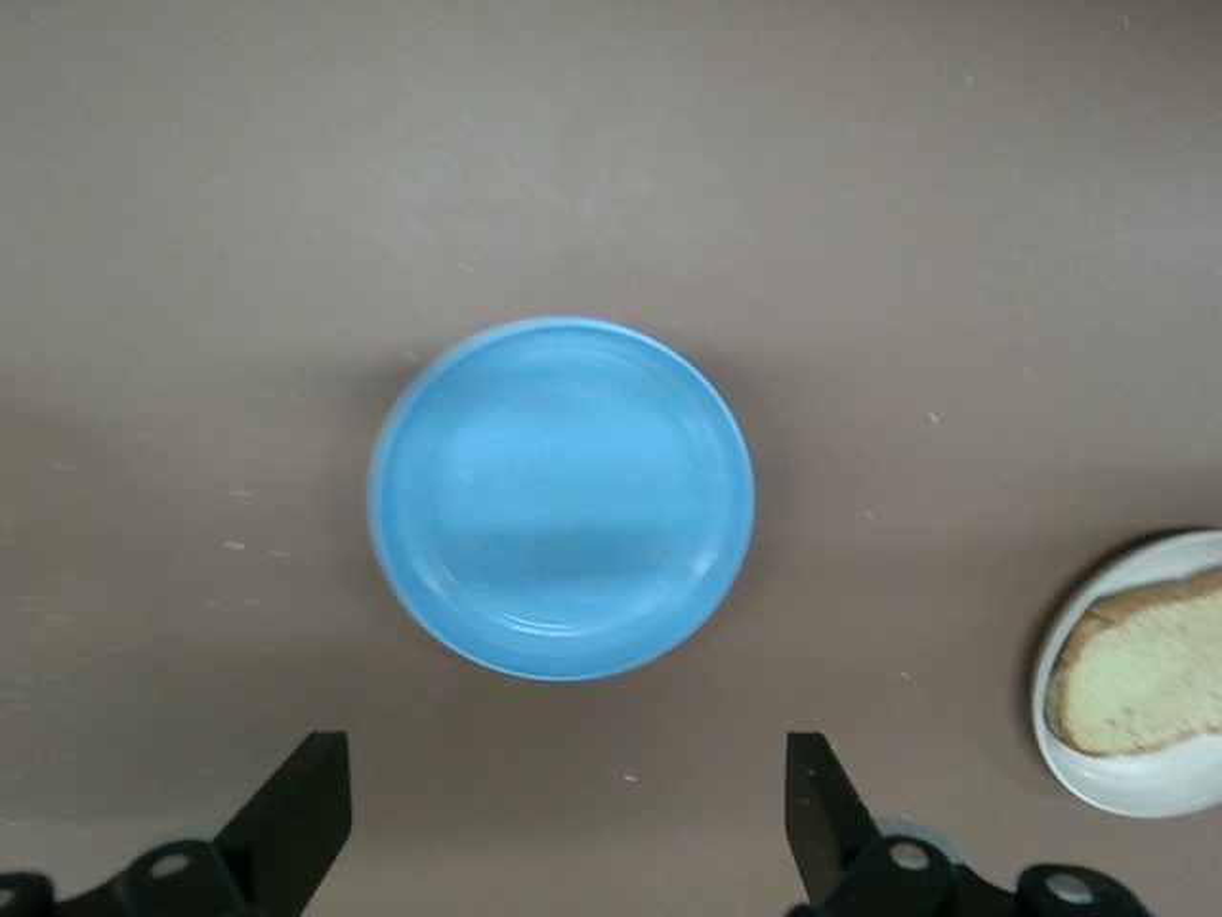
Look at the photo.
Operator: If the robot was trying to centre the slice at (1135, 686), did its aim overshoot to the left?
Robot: yes
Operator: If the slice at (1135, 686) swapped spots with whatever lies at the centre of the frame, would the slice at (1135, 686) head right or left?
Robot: left
